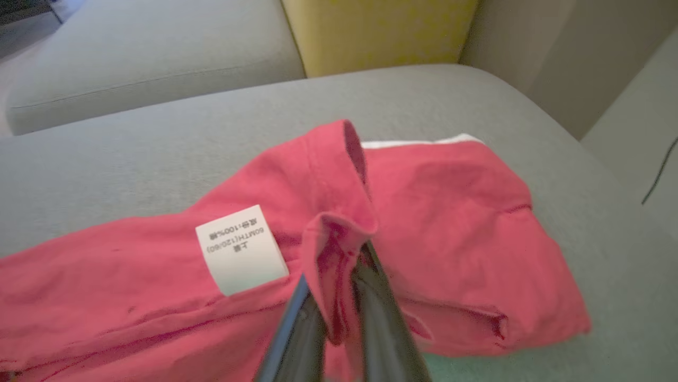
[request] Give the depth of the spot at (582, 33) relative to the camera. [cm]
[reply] From where the picture was taken, the spot at (582, 33) is about 33.0 cm away.
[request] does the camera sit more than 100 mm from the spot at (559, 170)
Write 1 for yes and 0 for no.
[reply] 1
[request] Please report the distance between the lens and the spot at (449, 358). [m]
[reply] The spot at (449, 358) appears at a camera distance of 0.155 m.
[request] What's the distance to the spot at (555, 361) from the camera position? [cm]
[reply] The depth of the spot at (555, 361) is 15.9 cm.
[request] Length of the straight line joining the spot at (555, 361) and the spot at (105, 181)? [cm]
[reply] Measured in 3D, the distance from the spot at (555, 361) to the spot at (105, 181) is 39.8 cm.
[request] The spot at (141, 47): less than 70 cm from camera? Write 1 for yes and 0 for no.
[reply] 1
